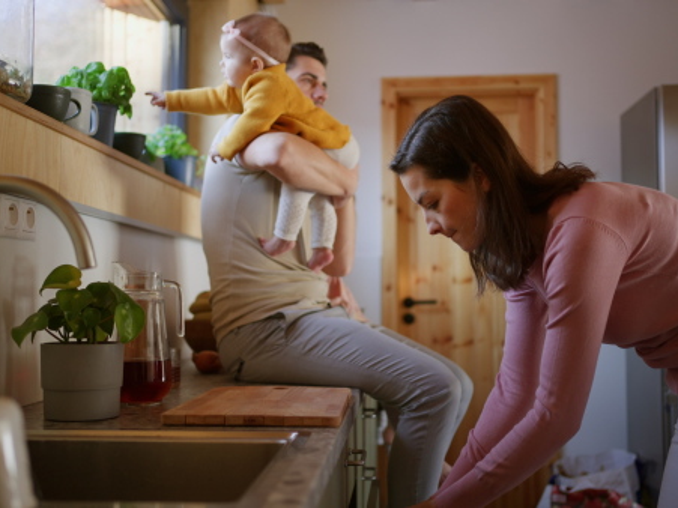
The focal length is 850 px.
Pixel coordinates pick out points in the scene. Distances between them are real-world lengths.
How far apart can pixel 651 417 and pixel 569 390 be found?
2.45 meters

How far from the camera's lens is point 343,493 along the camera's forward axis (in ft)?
4.42

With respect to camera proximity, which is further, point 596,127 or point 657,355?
point 596,127

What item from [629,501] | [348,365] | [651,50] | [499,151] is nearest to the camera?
[499,151]

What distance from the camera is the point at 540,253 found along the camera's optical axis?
4.48ft

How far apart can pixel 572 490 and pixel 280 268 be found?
1951mm

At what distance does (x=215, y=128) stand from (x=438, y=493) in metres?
2.20

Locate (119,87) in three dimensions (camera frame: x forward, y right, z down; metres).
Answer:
(1.93, -0.50, -0.38)

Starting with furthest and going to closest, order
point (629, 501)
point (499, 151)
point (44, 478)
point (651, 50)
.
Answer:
point (651, 50) > point (629, 501) > point (499, 151) > point (44, 478)

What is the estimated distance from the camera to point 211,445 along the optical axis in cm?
111

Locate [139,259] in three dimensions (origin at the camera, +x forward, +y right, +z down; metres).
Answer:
(2.11, -0.50, 0.01)

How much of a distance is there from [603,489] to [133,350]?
2343 millimetres

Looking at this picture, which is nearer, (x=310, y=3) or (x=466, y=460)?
(x=466, y=460)

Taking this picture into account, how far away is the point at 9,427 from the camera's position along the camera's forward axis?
0.61 metres

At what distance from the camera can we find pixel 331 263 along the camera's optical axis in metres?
2.20

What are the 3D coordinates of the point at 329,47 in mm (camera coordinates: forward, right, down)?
(4031, -43, -985)

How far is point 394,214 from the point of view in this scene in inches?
156

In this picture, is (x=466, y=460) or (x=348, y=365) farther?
(x=348, y=365)

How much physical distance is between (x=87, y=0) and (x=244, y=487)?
1583 millimetres

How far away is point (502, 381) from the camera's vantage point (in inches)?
60.2

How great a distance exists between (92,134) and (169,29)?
4.38 feet

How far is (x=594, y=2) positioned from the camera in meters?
3.94

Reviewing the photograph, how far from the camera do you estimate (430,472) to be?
70.2 inches
